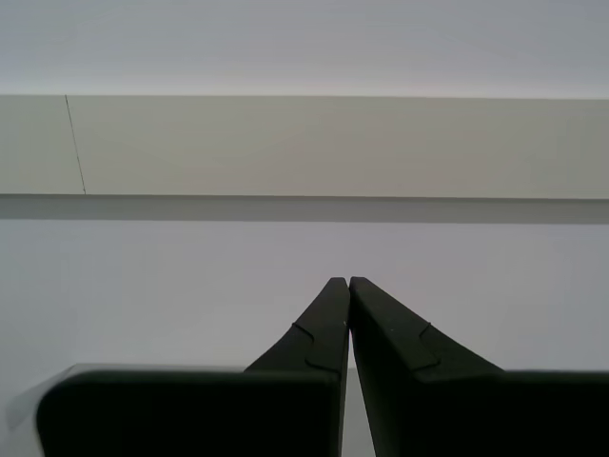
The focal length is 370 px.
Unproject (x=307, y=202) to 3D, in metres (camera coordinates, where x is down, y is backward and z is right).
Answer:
(-0.040, -0.510, -0.006)

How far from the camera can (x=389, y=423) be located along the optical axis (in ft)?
0.225

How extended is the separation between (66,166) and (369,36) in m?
0.396

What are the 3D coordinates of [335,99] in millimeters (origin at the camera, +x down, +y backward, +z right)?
(-151, -425, 26)

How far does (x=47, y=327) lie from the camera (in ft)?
1.817

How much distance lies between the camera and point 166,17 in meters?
0.420

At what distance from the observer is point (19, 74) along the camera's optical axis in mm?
436

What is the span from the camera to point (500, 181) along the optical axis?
47.0 cm

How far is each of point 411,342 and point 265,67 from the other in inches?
17.03

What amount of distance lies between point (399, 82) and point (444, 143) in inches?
3.57

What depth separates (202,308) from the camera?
21.73 inches

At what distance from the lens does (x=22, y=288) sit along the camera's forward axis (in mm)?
537

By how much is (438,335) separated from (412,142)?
41.1cm

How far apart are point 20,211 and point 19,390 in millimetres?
270

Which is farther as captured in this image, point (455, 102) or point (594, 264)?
point (594, 264)

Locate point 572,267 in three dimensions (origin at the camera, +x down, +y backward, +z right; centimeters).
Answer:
(5.1, -53.6, 37.8)

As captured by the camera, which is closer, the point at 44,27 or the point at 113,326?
the point at 44,27

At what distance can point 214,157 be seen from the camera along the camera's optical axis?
1.488 feet

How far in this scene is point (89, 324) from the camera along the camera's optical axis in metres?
0.554

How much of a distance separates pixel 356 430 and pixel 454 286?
244 mm

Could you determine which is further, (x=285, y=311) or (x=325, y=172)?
(x=285, y=311)
